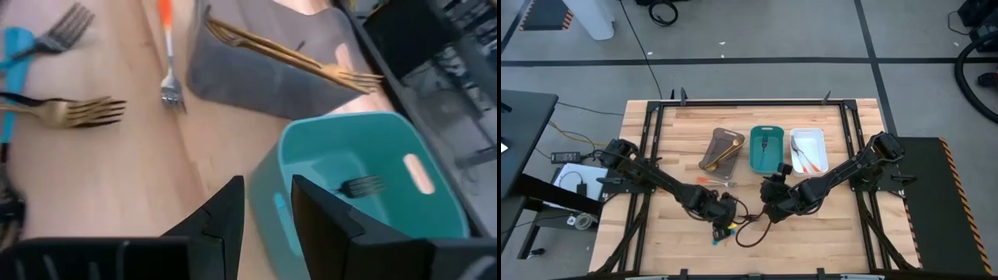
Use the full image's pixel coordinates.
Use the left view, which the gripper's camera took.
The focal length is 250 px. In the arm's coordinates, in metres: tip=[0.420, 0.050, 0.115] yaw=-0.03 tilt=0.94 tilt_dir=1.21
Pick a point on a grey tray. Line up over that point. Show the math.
Grey tray: at (256, 81)
Spot straight below the gripper: (197, 231)
Offset right in the picture ≈ 0.035 m
Offset up in the picture ≈ 0.140 m
Picture right, in the arm's axes = (cos(yaw), sin(yaw)) = (cos(-0.03), sin(-0.03)) = (1.000, -0.030)
Picture up, in the arm's axes = (-sin(yaw), cos(yaw)) = (0.030, 1.000)
Move = offset right × picture right + offset up × picture up = 0.035 × (1.000, -0.030) + 0.140 × (0.030, 1.000) = (0.039, 0.139) m
Target = tip + move = (0.420, 0.050) + (0.039, 0.139) = (0.459, 0.189) m
Length of the move = √(0.039² + 0.139²) = 0.144 m
Lined up before the move (within 0.02 m)? 0.144 ≥ 0.02, so no
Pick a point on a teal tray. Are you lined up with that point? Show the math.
Teal tray: at (311, 156)
Spot straight below the gripper: (197, 231)
Offset right in the picture ≈ 0.125 m
Offset up in the picture ≈ 0.092 m
Picture right, in the arm's axes = (cos(yaw), sin(yaw)) = (cos(-0.03), sin(-0.03)) = (1.000, -0.030)
Picture up, in the arm's axes = (-sin(yaw), cos(yaw)) = (0.030, 1.000)
Move = offset right × picture right + offset up × picture up = 0.125 × (1.000, -0.030) + 0.092 × (0.030, 1.000) = (0.128, 0.088) m
Target = tip + move = (0.420, 0.050) + (0.128, 0.088) = (0.548, 0.138) m
Length of the move = √(0.128² + 0.088²) = 0.155 m
Lined up (within 0.02 m)? 0.155 ≥ 0.02, so no
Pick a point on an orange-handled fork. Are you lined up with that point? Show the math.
Orange-handled fork: at (170, 81)
Spot straight below the gripper: (197, 231)
Offset right in the picture ≈ -0.044 m
Offset up in the picture ≈ 0.146 m
Picture right, in the arm's axes = (cos(yaw), sin(yaw)) = (cos(-0.03), sin(-0.03)) = (1.000, -0.030)
Picture up, in the arm's axes = (-sin(yaw), cos(yaw)) = (0.030, 1.000)
Move = offset right × picture right + offset up × picture up = -0.044 × (1.000, -0.030) + 0.146 × (0.030, 1.000) = (-0.040, 0.147) m
Target = tip + move = (0.420, 0.050) + (-0.040, 0.147) = (0.380, 0.197) m
Length of the move = √((-0.040)² + 0.147²) = 0.152 m
Lined up (within 0.02 m)? 0.152 ≥ 0.02, so no
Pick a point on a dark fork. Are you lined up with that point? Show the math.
Dark fork: at (361, 185)
Spot straight below the gripper: (197, 231)
Offset right in the picture ≈ 0.198 m
Offset up in the picture ≈ 0.067 m
Picture right, in the arm's axes = (cos(yaw), sin(yaw)) = (cos(-0.03), sin(-0.03)) = (1.000, -0.030)
Picture up, in the arm's axes = (-sin(yaw), cos(yaw)) = (0.030, 1.000)
Move = offset right × picture right + offset up × picture up = 0.198 × (1.000, -0.030) + 0.067 × (0.030, 1.000) = (0.200, 0.061) m
Target = tip + move = (0.420, 0.050) + (0.200, 0.061) = (0.620, 0.111) m
Length of the move = √(0.200² + 0.061²) = 0.209 m
Lined up (within 0.02 m)? 0.209 ≥ 0.02, so no
